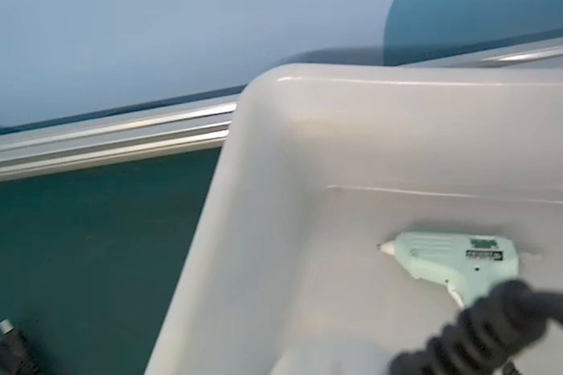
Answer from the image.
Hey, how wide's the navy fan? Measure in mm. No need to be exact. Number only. no navy fan in view
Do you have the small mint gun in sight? yes
